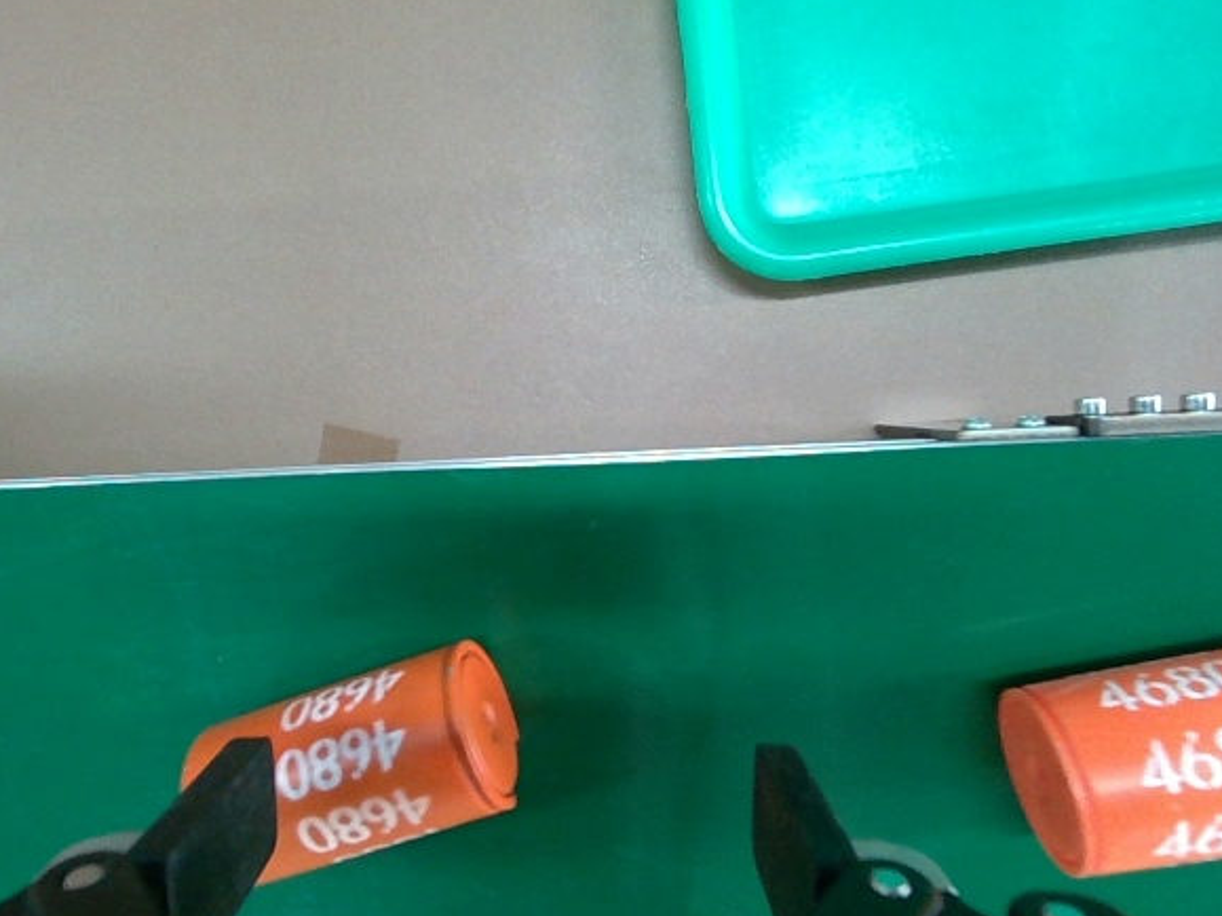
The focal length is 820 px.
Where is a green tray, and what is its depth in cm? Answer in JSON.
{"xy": [919, 110], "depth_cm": 27.6}
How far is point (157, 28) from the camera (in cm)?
29.6
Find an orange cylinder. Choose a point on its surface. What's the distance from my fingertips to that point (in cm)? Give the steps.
Where the fingertips would meet: pixel (521, 765), depth ≈ 16.4 cm
Orange cylinder: pixel (393, 754), depth ≈ 20.1 cm
Forward = object depth − fingertip depth = 20.1 − 16.4 = 3.7 cm
Right of the fingertips ≈ -3.4 cm
Down from the fingertips ≈ 1.1 cm
Distance = √(forward² + right² + down²) = √(3.7² + (-3.4)² + 1.1²) = 5.1 cm
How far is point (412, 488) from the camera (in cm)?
23.1
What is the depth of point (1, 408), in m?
0.315
